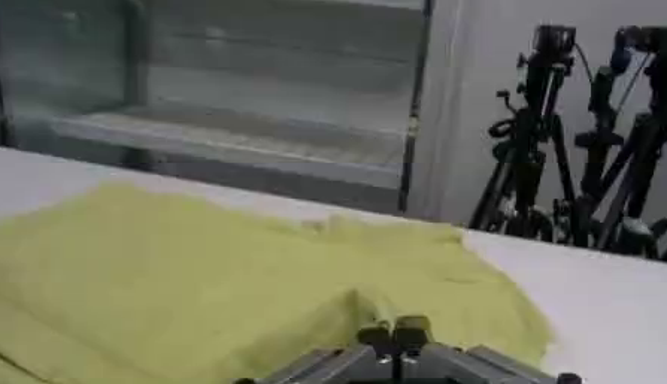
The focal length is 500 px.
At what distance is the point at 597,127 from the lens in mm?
1025

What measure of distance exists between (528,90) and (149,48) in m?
1.122

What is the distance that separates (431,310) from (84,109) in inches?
51.41

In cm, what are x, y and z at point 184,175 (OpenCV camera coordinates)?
(-46.5, -4.8, 161.4)

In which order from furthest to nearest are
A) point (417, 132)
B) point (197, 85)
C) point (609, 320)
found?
point (197, 85) > point (417, 132) > point (609, 320)

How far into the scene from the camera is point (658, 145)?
103.5 cm

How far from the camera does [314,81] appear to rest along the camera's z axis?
4.749 ft

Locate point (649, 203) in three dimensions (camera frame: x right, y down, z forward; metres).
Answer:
(0.770, 0.027, 1.133)

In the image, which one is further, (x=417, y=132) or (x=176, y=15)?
(x=176, y=15)

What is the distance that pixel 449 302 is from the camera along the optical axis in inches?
16.34

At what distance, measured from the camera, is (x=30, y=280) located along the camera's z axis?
1.336ft

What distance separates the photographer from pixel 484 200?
130.8 centimetres

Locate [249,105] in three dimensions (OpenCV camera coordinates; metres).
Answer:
(-0.244, -0.254, 1.527)

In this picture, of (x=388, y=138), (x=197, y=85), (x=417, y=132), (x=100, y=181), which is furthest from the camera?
(x=197, y=85)

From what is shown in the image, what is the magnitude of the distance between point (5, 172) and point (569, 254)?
0.704 metres

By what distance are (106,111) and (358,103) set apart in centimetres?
70.6

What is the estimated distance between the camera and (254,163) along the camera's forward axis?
114.6 cm

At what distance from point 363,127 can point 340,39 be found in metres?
0.245

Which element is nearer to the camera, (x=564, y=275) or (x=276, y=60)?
(x=564, y=275)

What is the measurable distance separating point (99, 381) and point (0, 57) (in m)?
1.148

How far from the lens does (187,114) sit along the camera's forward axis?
1.458 metres

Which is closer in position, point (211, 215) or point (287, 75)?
point (211, 215)

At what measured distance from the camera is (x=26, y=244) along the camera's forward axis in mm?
466
